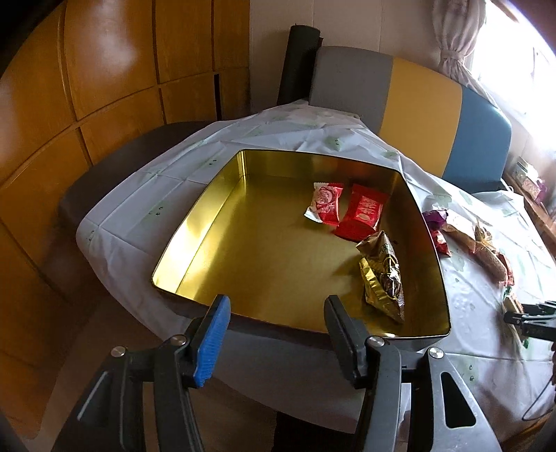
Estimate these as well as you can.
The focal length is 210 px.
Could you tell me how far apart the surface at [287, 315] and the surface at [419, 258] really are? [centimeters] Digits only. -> 17.1
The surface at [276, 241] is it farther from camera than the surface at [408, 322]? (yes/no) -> yes
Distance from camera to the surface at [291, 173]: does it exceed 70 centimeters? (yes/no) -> no
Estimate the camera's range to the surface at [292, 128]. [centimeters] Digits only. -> 52.9
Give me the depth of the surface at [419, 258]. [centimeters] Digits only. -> 21.5
